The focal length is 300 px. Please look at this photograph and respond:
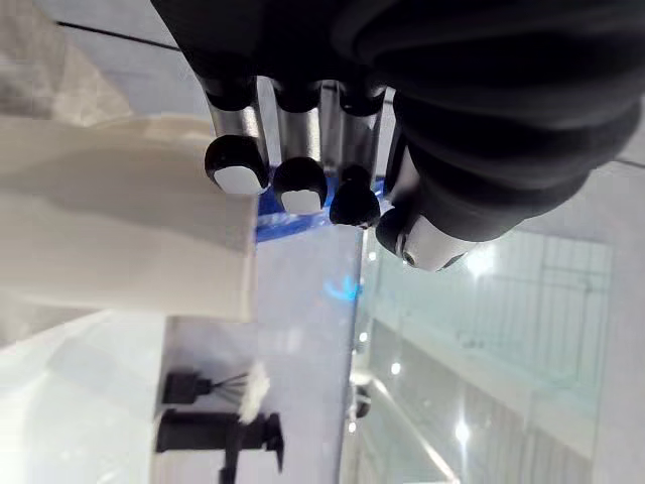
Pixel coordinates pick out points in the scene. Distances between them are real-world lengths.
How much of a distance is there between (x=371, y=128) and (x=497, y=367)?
0.657 metres

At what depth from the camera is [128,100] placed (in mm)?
455

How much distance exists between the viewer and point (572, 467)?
0.643 m

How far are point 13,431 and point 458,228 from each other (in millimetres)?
453

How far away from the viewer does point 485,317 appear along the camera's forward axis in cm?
60.4

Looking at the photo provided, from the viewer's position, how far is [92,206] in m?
0.129

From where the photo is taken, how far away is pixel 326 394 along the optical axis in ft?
1.731

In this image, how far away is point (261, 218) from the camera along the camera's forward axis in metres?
0.211

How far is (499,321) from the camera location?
0.611 metres

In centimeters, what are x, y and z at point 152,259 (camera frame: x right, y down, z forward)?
(-7.8, 0.3, 13.0)

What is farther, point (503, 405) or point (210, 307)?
point (503, 405)

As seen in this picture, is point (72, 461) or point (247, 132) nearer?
point (247, 132)

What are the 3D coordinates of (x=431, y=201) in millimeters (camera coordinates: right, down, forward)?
(24, -12, 72)

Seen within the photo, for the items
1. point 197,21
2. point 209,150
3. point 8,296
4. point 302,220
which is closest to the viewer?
point 197,21

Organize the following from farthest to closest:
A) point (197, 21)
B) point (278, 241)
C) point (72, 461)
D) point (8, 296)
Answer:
point (278, 241)
point (72, 461)
point (8, 296)
point (197, 21)

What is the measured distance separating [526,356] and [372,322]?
34.7cm

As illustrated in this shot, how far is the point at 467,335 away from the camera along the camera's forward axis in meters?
0.593

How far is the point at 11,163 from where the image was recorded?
0.126 meters

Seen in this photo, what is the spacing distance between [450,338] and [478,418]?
16.9 cm

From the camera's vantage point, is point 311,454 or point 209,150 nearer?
point 209,150

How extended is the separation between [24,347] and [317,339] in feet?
1.203

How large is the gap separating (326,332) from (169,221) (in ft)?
1.406

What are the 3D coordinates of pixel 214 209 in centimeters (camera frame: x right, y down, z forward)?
(-5.4, -1.9, 13.7)
